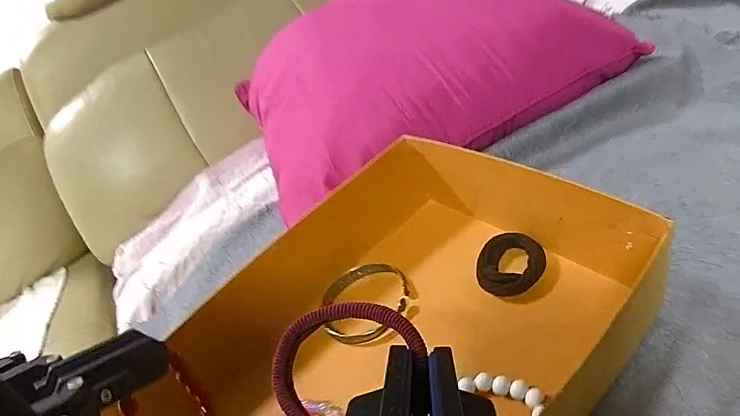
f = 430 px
> Compute the depth of the black scrunchie at x=498, y=284 in camera coordinates. Give it in m.
Around 0.243 meters.
> Compute the depth of the magenta cushion in camera coordinates. Give it in m.
Around 0.352 meters.
> Edge to edge, how wide is the black scrunchie at x=498, y=284? Give it in m.
Around 0.041 meters.
